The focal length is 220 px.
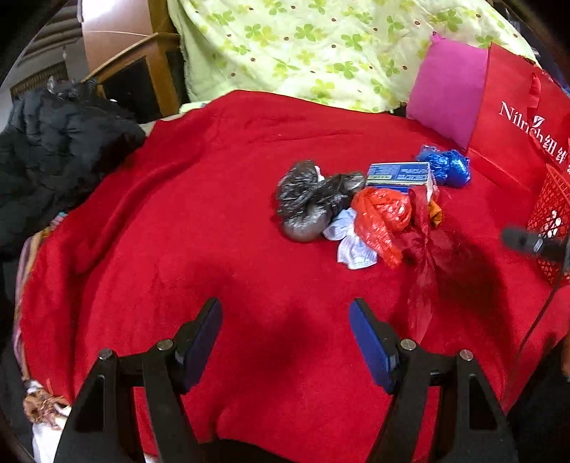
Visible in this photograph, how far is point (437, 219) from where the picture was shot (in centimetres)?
24.3

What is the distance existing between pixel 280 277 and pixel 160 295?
149 millimetres

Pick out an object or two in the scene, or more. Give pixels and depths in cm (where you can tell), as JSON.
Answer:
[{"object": "red mesh basket", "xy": [550, 213]}, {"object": "red paper gift bag", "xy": [513, 103]}, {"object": "red plush cloth", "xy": [199, 213], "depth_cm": 31.9}, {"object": "crinkled red plastic wrapper", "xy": [382, 217], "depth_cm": 19.5}, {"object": "crumpled blue foil wrapper", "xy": [445, 167], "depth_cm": 27.6}, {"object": "black padded jacket", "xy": [53, 142]}]

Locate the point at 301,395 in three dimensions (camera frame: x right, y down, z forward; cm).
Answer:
(1.5, 13.3, 15.9)

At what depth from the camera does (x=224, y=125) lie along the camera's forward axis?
486 millimetres

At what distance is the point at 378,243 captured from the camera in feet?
0.595

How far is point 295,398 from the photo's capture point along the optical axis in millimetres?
158

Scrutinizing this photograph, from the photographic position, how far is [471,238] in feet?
0.761

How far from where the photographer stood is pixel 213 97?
77.7 centimetres

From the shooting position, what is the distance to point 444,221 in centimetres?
25.4

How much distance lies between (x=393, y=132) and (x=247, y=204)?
0.431 metres

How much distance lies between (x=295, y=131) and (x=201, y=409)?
1.798 feet

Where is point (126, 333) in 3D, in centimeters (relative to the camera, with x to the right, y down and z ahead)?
(-19.5, 10.9, 20.0)

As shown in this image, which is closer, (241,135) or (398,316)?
(398,316)

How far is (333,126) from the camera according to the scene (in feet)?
1.579

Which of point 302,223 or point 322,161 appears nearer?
point 302,223

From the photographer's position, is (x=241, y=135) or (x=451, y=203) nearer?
(x=451, y=203)

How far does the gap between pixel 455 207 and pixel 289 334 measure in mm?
318
